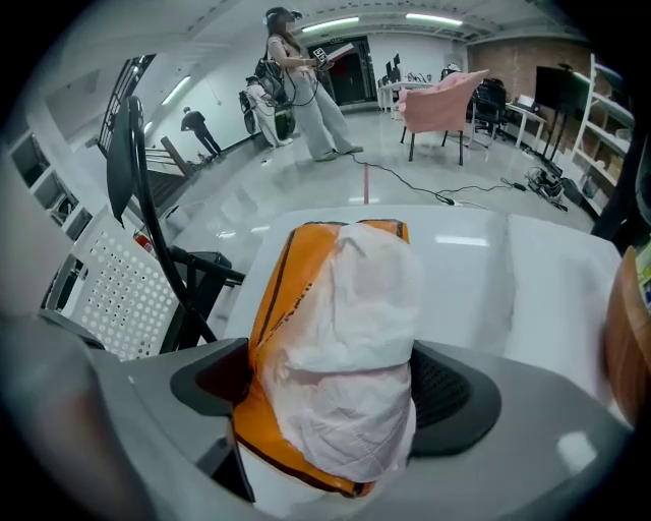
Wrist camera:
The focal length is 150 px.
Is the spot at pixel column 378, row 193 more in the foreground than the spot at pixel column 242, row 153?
Yes.
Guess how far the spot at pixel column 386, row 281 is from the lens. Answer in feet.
0.3 feet.
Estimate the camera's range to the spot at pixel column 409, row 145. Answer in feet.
4.3 feet.
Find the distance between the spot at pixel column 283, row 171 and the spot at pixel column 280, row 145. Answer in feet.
5.3 feet.
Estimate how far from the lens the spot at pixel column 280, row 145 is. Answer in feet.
8.2 feet.
